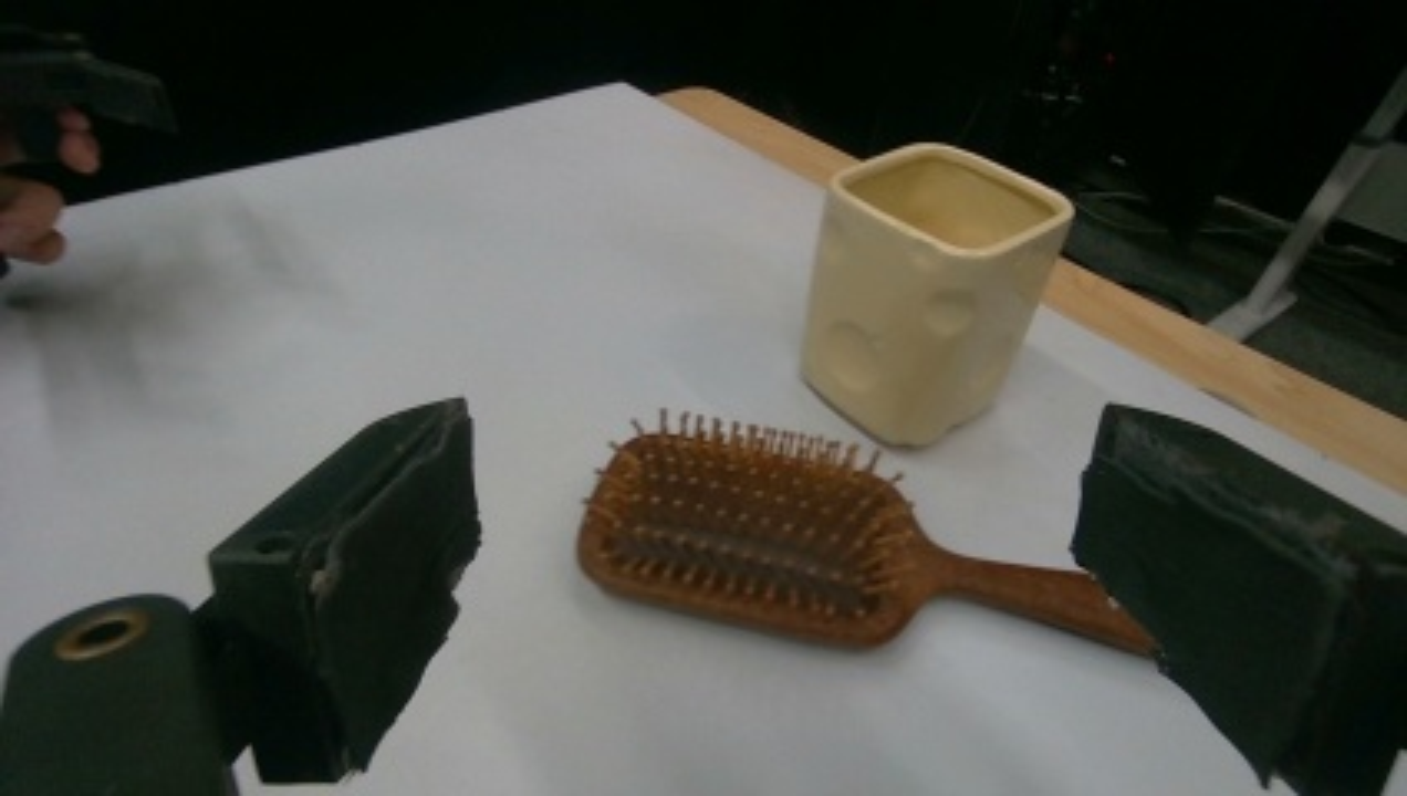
Bucketing x into two bins where bin 0 is the left half, which does the cup at (924, 247) fall in, column 0 or column 1?
[1] column 0 [2] column 1
2
If the image is split into two equal columns numbered 0 and 1 from the left, which holds the cup at (924, 247), column 0 or column 1?
[1] column 0 [2] column 1
2
